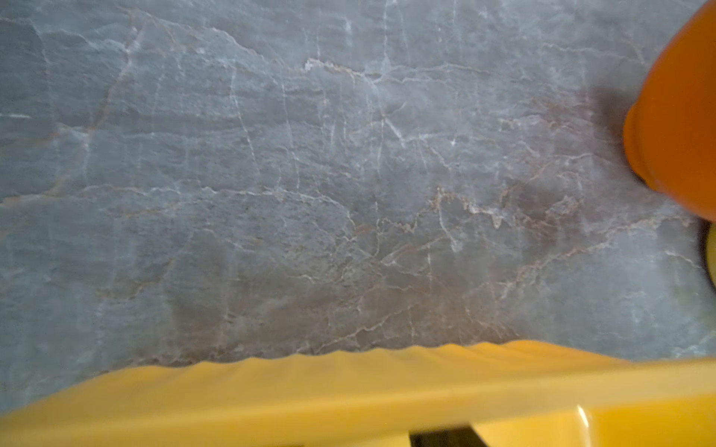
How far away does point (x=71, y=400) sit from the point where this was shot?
7.9 centimeters

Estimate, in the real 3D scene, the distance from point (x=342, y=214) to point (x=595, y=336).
14.3 centimeters

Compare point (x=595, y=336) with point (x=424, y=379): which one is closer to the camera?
point (x=424, y=379)

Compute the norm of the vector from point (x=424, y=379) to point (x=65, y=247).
13.0 centimeters

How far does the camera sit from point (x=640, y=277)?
13.7 centimeters

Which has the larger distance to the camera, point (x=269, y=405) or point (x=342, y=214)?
point (x=342, y=214)

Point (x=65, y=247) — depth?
8.8 centimeters

